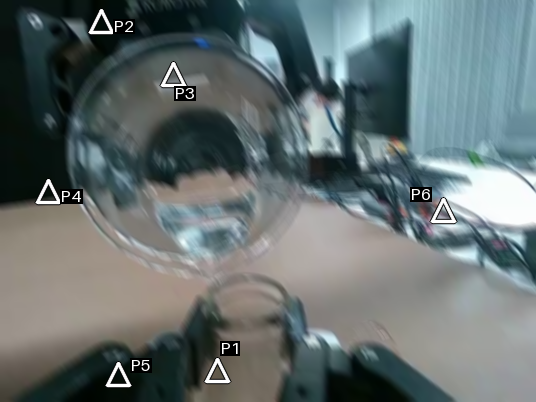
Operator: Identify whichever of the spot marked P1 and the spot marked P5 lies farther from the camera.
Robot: the spot marked P1
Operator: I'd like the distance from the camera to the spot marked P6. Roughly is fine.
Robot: 0.69 meters
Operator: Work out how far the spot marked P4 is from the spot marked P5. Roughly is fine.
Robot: 1.26 meters
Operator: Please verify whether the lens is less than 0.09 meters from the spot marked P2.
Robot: no
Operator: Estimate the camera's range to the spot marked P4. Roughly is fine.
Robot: 1.12 meters
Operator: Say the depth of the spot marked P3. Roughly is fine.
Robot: 0.17 meters
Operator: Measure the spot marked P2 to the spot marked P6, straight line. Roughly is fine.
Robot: 0.70 meters
